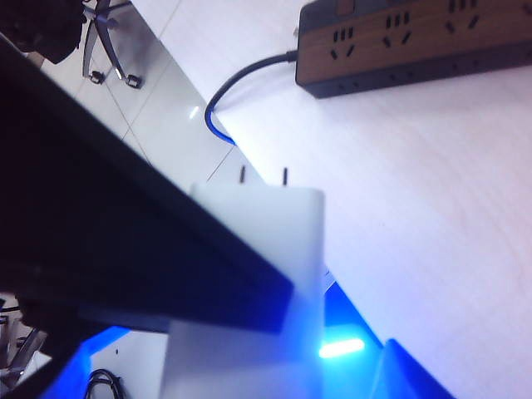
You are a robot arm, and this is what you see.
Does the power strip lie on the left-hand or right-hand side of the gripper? right
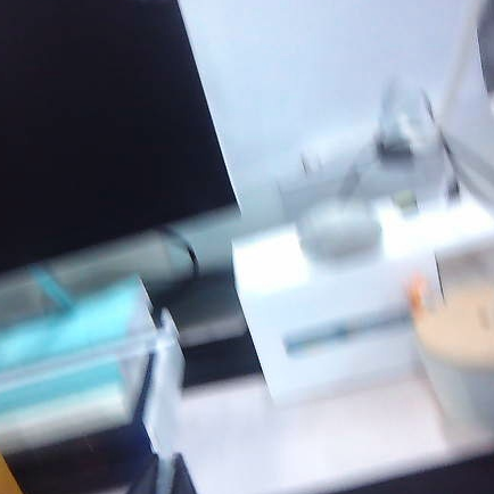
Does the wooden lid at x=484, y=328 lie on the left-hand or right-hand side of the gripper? right
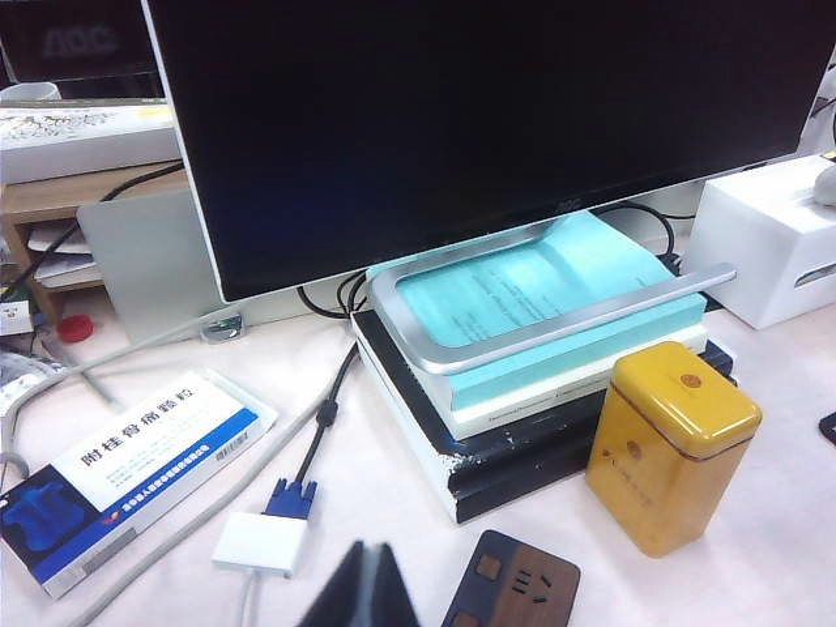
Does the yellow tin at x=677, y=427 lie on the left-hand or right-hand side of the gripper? right
